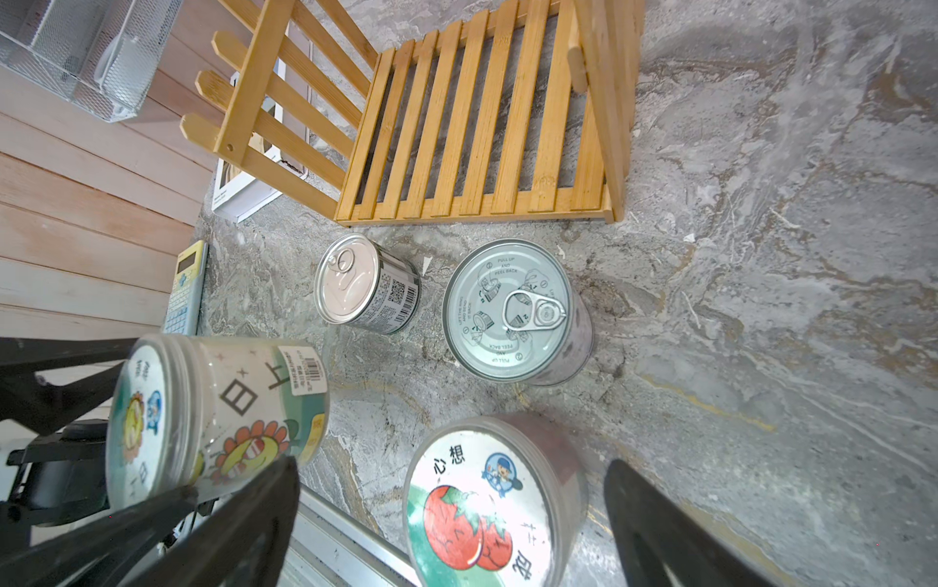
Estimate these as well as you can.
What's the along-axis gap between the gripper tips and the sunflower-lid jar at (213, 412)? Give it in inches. approximately 1.9 inches
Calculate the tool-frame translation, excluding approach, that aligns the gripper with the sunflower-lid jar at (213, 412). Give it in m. left 0.111 meters; down 0.028 meters
